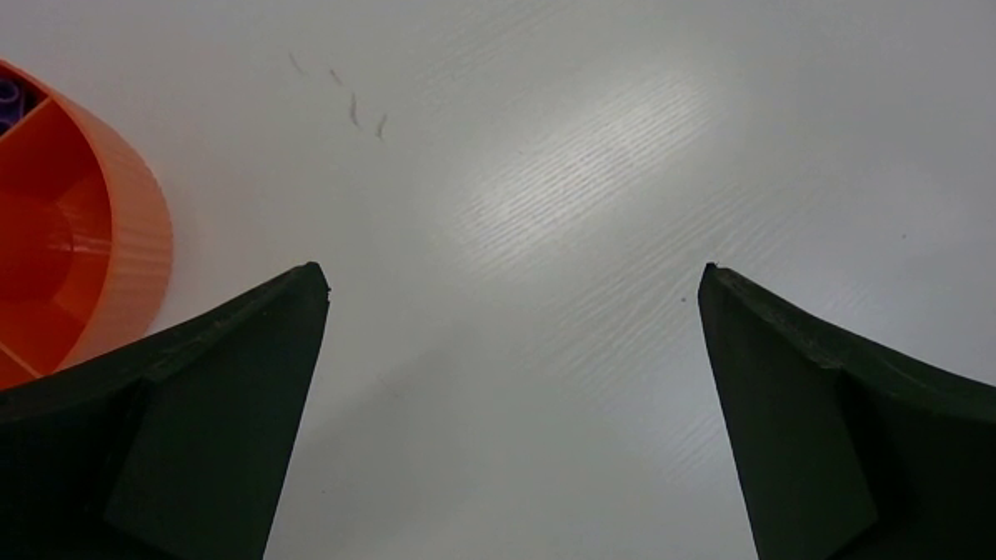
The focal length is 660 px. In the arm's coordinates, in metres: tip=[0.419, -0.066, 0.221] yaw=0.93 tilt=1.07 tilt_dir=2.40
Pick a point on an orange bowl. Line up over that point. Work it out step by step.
Orange bowl: pixel (84, 254)
Going straight down, the gripper lands at: (453, 310)
Gap right in the image ≈ -0.175 m
Gap up in the image ≈ 0.025 m
Image right, in the arm's axes = (cos(yaw), sin(yaw)) = (cos(0.93), sin(0.93)) = (0.598, 0.802)
Image up, in the arm's axes = (-sin(yaw), cos(yaw)) = (-0.802, 0.598)
Move = gap right × image right + gap up × image up = -0.175 × (0.598, 0.802) + 0.025 × (-0.802, 0.598) = (-0.125, -0.125) m
Target = tip + move = (0.419, -0.066) + (-0.125, -0.125) = (0.294, -0.191) m
Length of the move = √((-0.125)² + (-0.125)²) = 0.177 m
Lined up already (within 0.02 m)? 0.177 ≥ 0.02, so no
